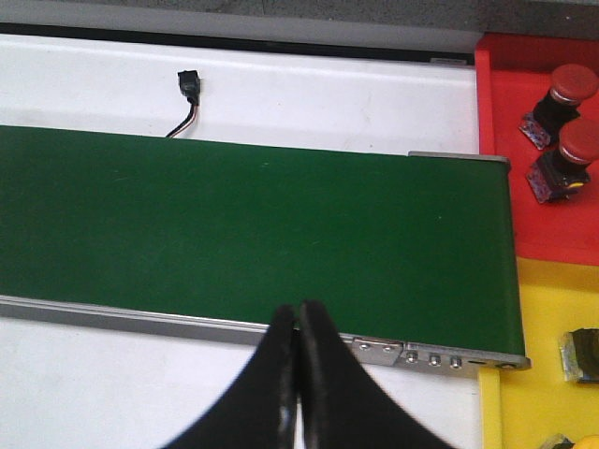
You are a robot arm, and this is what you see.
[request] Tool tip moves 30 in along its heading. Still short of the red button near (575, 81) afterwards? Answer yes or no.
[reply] no
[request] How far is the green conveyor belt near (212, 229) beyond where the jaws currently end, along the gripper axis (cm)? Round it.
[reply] 22 cm
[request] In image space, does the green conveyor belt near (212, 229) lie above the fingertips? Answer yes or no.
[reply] yes
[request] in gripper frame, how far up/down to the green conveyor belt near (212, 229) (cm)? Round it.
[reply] 6 cm down
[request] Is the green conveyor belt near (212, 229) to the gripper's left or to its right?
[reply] left
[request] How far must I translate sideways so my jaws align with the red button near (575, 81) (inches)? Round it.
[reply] 9 in to the right
